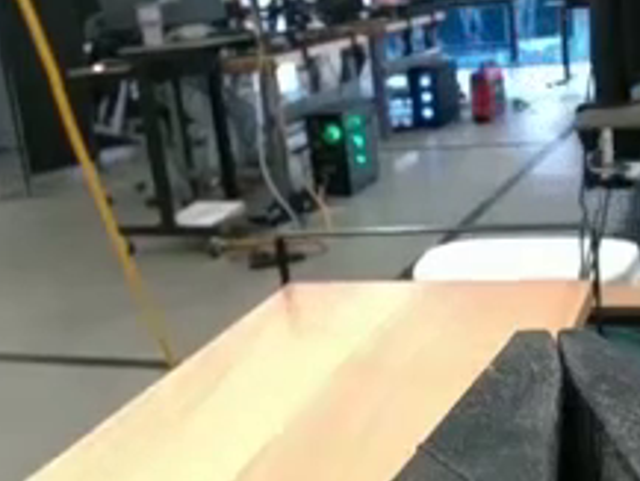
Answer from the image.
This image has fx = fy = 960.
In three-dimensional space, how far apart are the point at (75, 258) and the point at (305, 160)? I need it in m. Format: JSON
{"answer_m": 1.1}
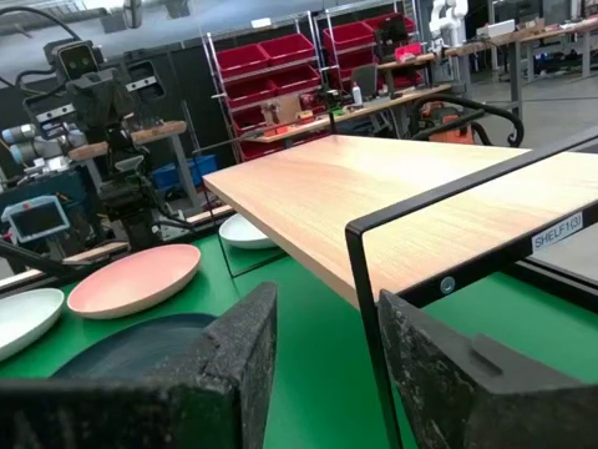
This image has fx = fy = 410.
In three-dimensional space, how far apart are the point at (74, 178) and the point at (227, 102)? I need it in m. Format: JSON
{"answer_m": 1.8}
